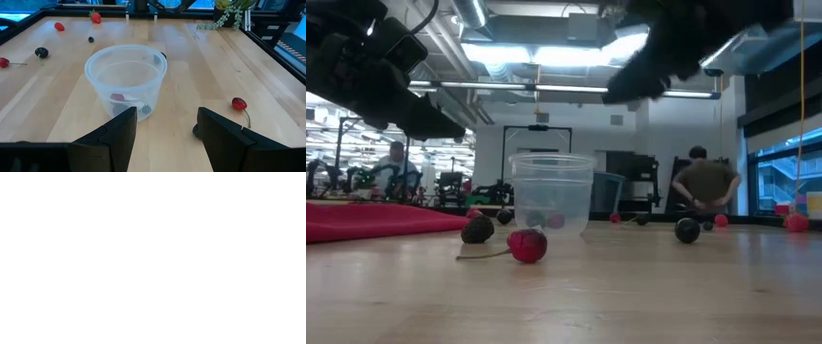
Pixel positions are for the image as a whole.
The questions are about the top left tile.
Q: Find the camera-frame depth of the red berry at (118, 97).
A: I'd estimate 17.6 cm.
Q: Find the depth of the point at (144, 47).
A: I'd estimate 24.1 cm.
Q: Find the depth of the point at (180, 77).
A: I'd estimate 32.3 cm.
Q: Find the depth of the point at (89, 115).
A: I'd estimate 24.1 cm.
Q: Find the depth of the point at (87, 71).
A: I'd estimate 18.9 cm.
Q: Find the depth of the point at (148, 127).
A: I'd estimate 23.0 cm.
